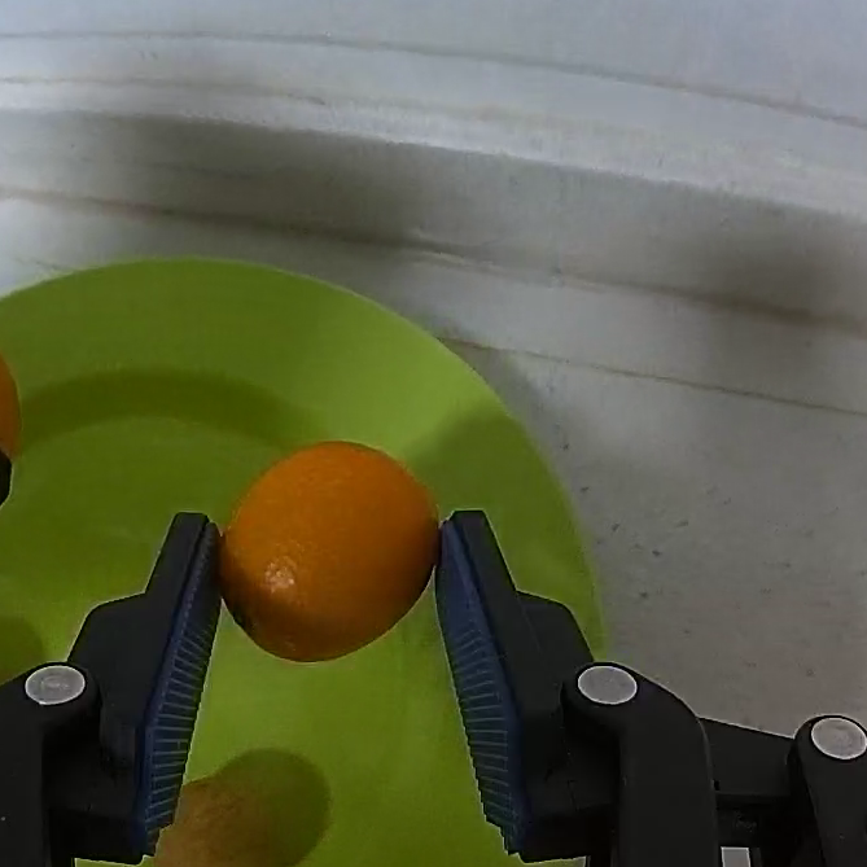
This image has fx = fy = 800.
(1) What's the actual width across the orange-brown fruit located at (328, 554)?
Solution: 3.3 cm.
